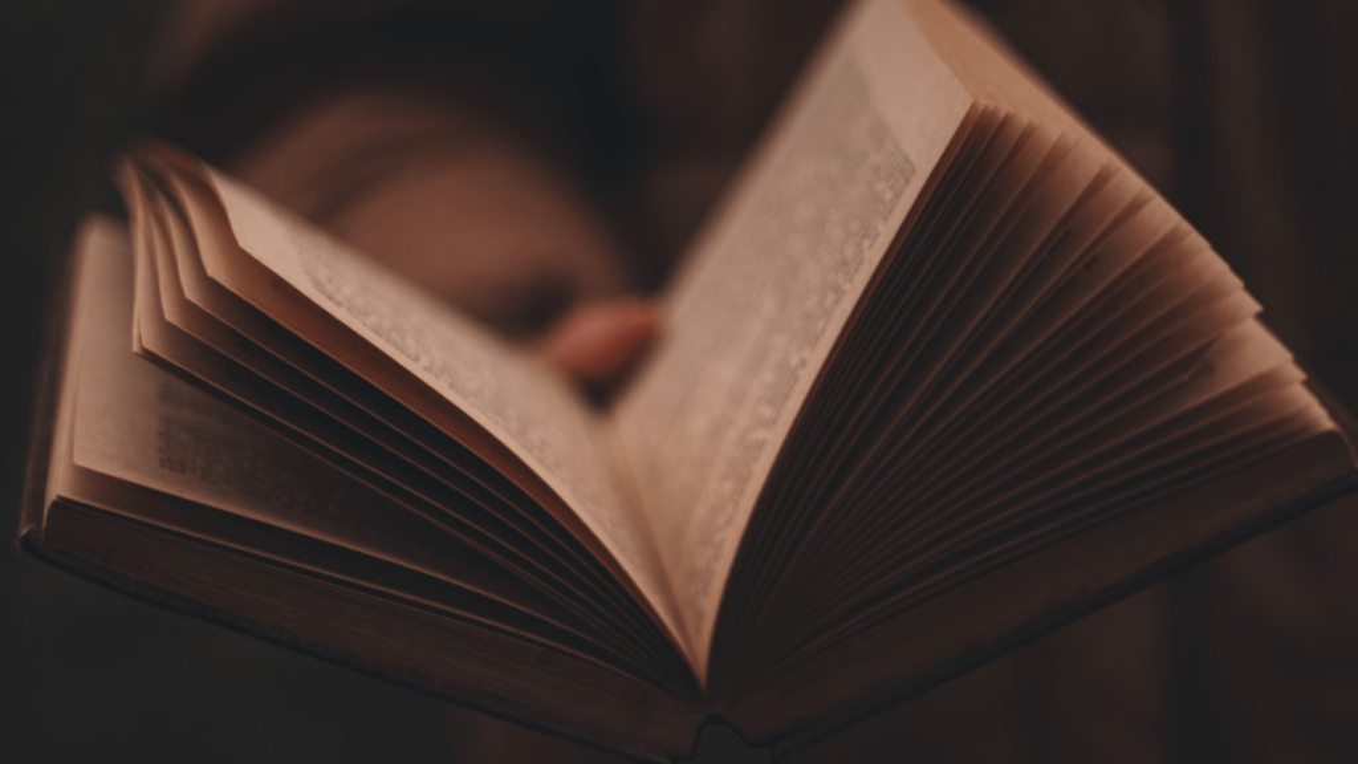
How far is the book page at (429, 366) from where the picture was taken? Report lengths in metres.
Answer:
Approximately 0.145 m
